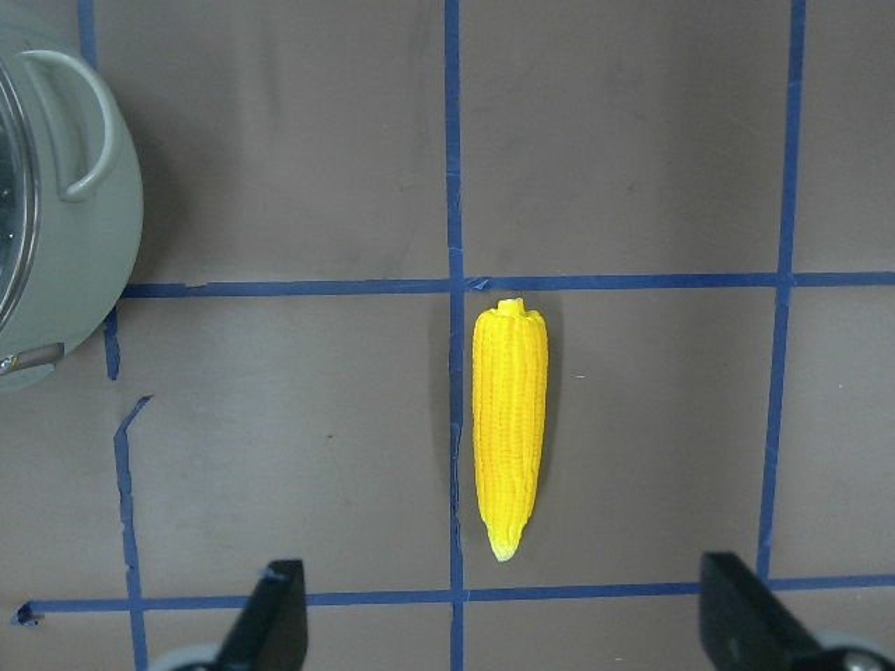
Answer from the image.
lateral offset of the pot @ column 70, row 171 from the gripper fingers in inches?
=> left: 8.2in
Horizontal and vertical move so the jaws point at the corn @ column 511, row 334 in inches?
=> right: 1.0in / up: 1.3in
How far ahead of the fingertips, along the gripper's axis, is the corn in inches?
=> approximately 10.6in
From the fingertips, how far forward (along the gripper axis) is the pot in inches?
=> approximately 7.2in
